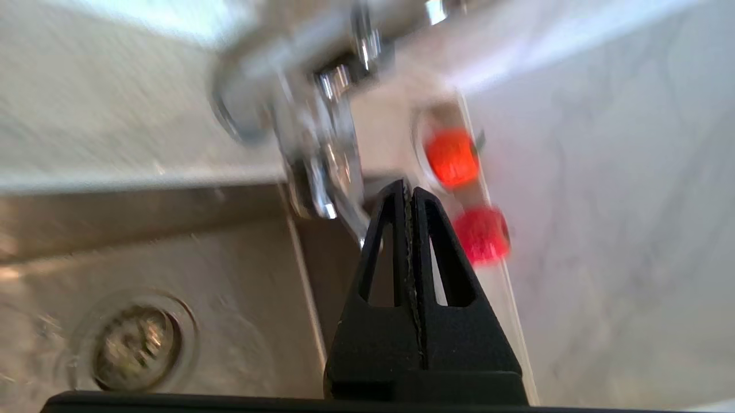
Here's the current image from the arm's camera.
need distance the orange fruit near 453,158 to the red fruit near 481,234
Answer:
approx. 4.0 inches
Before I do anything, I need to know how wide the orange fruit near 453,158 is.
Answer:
approx. 2.4 inches
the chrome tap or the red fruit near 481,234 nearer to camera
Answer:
the chrome tap
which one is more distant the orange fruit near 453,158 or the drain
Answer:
the orange fruit
